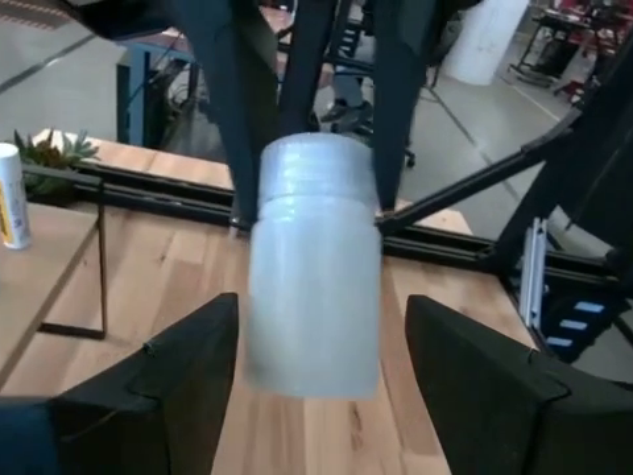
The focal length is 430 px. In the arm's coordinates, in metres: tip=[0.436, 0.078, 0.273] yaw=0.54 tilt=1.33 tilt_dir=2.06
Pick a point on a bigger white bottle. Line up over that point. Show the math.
Bigger white bottle: at (317, 256)
Spot straight below the gripper: (331, 315)
Gap right in the image ≈ -0.008 m
Gap up in the image ≈ -0.002 m
Image right, in the arm's axes = (cos(yaw), sin(yaw)) = (cos(0.54), sin(0.54)) = (0.858, 0.514)
Image up, in the arm's axes = (-sin(yaw), cos(yaw)) = (-0.514, 0.858)
Move = gap right × image right + gap up × image up = -0.008 × (0.858, 0.514) + (-0.002) × (-0.514, 0.858) = (-0.006, -0.006) m
New position = tip + move = (0.436, 0.078) + (-0.006, -0.006) = (0.430, 0.072) m
Distance to move = √((-0.006)² + (-0.006)²) = 0.008 m
Lined up before moving (within 0.02 m)? 0.008 < 0.02, so yes
